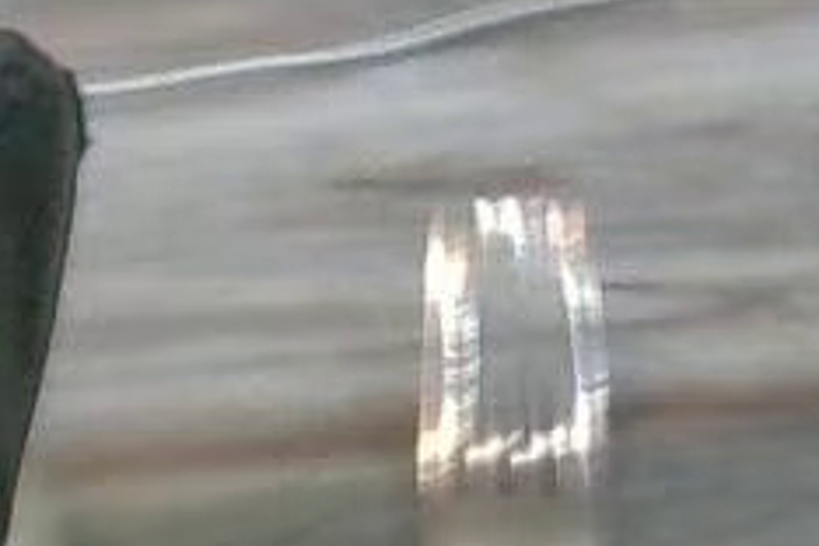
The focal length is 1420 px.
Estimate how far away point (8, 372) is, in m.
0.083
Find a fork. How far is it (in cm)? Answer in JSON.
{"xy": [516, 393], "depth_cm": 20.9}
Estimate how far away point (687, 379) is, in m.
0.213
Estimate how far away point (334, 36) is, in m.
0.333
